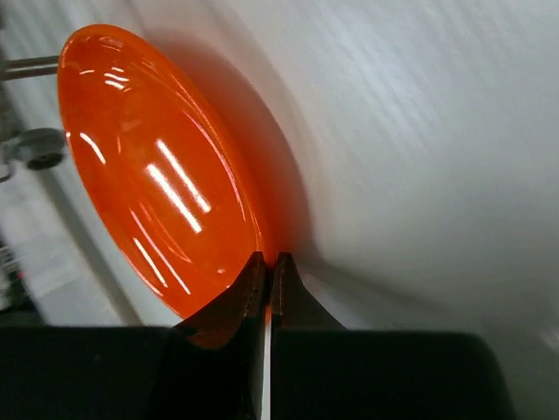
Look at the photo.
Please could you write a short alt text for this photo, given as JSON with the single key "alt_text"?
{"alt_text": "A dark two-fingered gripper at the rim of a shiny orange dish against a pale surface."}
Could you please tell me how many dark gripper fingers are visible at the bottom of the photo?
Two fingers
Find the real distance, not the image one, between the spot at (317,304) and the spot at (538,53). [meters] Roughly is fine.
0.07 metres
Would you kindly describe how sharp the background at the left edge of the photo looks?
The background at the left edge is blurry and out of focus.
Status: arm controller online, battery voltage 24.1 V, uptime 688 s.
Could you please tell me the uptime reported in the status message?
688 s
